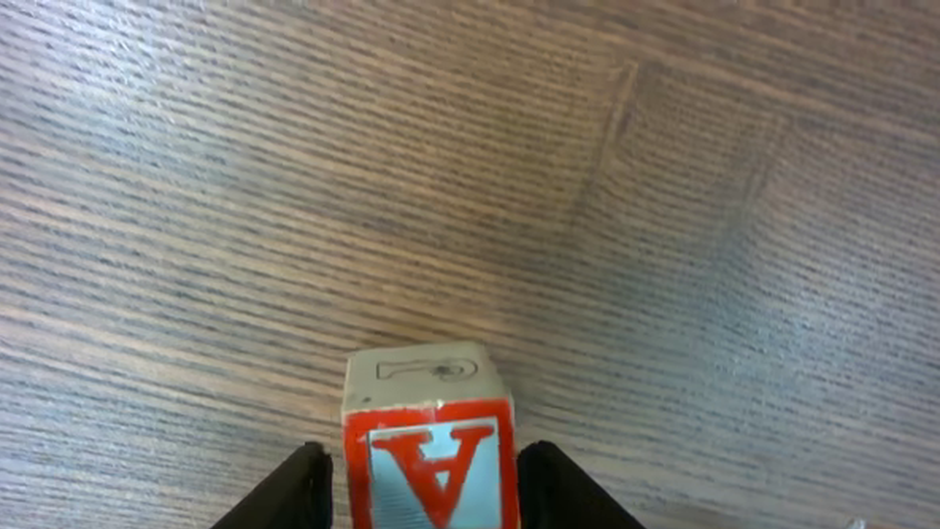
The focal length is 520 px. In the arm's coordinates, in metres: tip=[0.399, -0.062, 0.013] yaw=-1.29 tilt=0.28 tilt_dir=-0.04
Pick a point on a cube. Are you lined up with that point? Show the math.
Cube: pixel (432, 486)
Where the gripper would land: (428, 469)
Offset right in the picture ~ -0.001 m
Offset up in the picture ~ 0.004 m
Picture right, in the arm's axes = (cos(yaw), sin(yaw)) = (cos(-1.29), sin(-1.29)) = (0.277, -0.961)
Picture up, in the arm's axes = (-sin(yaw), cos(yaw)) = (0.961, 0.277)
Move = offset right * picture right + offset up * picture up = -0.001 * (0.277, -0.961) + 0.004 * (0.961, 0.277) = (0.004, 0.002) m
Goal = tip + move = (0.399, -0.062) + (0.004, 0.002) = (0.403, -0.060) m
Distance to move = sqrt(0.004**2 + 0.002**2) = 0.004 m
Lined up (within 0.02 m)? 0.004 < 0.02, so yes
